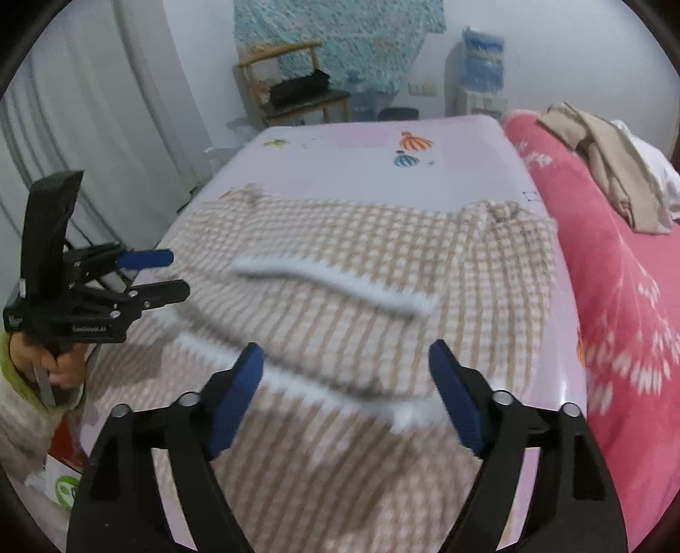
**depth of the surface at (502,235)**
21.0 centimeters

**What's the depth to the surface at (258,483)?**
14.0 centimeters

**Please tell me the depth of the surface at (245,450) as seen from the camera.**
15.4 centimeters

**Of the surface at (240,98) and the surface at (161,399), which has the smaller depth?**
the surface at (161,399)

**Tell me how far into the scene the surface at (215,141) sits, measured from the camera.**
128.0 centimeters

